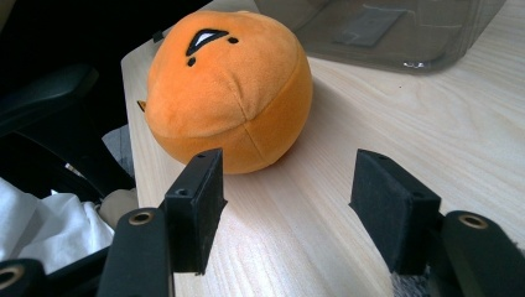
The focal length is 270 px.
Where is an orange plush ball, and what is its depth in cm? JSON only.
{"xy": [229, 93], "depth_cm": 14.4}
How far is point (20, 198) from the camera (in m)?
0.313
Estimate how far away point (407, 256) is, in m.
0.073
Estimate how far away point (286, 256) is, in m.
0.164
